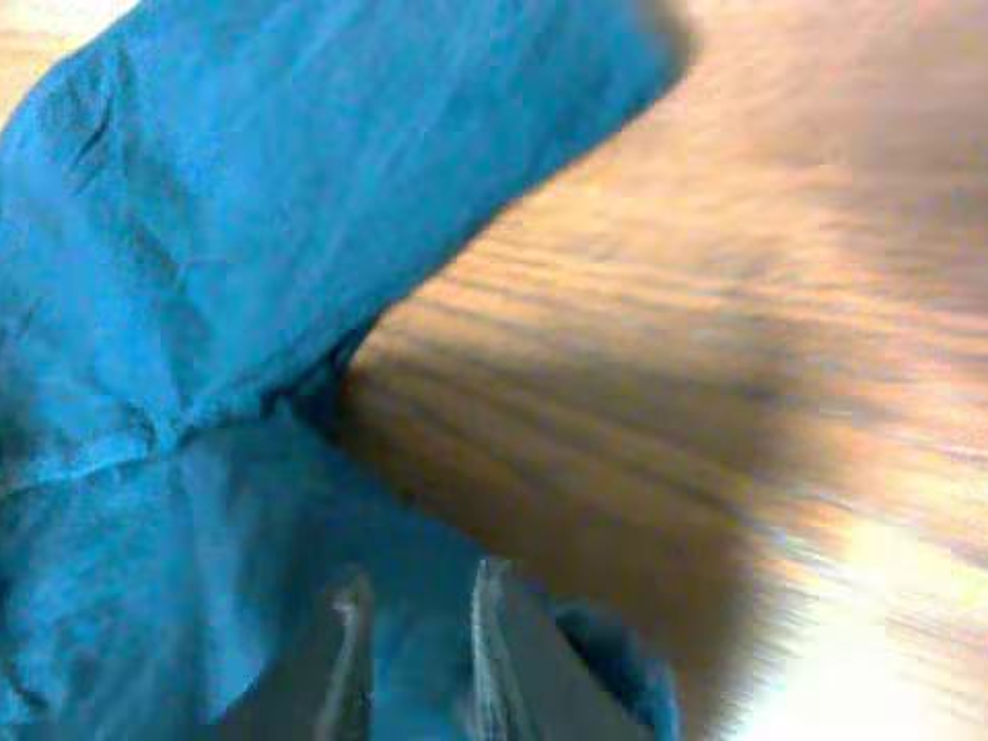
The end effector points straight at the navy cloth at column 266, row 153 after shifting 7.3 centimeters left and 3.3 centimeters up.
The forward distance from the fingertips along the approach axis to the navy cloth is 25.4 centimeters.
